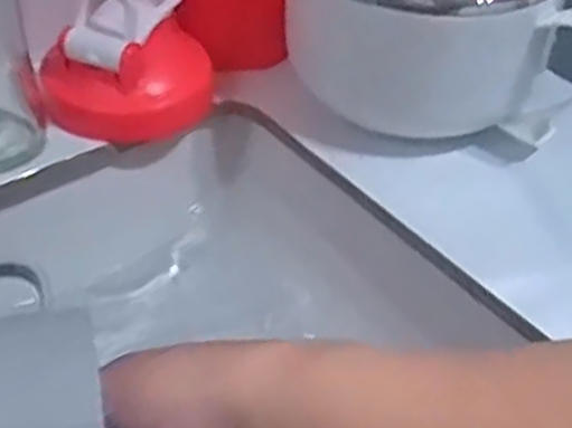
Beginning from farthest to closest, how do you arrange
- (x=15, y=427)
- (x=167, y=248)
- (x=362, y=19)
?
(x=167, y=248)
(x=362, y=19)
(x=15, y=427)

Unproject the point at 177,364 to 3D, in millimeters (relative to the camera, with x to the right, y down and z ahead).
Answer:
(-44, 62, 360)

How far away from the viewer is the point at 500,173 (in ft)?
1.551

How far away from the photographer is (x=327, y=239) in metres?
0.505

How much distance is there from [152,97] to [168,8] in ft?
0.172

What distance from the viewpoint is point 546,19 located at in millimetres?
432

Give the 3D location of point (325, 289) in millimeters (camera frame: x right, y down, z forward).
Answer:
(22, 43, 497)

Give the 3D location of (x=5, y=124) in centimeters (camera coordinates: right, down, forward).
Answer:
(-15.1, -4.8, 48.9)

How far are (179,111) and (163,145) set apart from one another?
0.071 feet

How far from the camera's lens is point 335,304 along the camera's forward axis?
491mm

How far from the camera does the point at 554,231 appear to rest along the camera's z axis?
0.443 metres

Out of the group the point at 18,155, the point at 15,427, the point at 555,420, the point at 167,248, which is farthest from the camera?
the point at 167,248

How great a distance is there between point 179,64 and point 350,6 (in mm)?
117

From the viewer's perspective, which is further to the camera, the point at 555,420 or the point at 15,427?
the point at 15,427

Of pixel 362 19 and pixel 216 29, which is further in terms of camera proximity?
pixel 216 29

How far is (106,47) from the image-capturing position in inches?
18.45

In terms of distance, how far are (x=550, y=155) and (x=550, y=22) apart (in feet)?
0.251

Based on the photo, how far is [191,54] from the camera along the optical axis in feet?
1.668

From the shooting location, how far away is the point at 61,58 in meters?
0.481

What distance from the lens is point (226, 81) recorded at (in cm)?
55.1

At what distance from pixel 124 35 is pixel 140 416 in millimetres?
213

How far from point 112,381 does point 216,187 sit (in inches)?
8.28

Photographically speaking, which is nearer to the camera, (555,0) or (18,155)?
(555,0)
